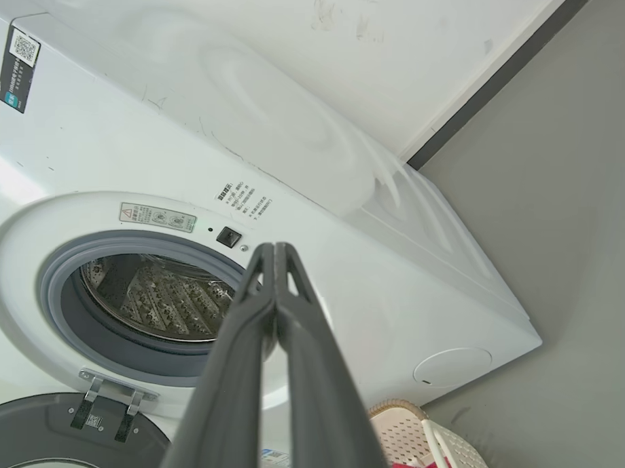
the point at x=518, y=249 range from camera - 64.1 cm
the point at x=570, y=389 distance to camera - 47.7 cm
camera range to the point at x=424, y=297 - 42.4 cm
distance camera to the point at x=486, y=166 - 79.6 cm
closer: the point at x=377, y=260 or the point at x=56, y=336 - The point at x=377, y=260
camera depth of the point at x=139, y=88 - 26.4 cm
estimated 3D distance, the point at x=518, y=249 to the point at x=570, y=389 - 24.6 cm
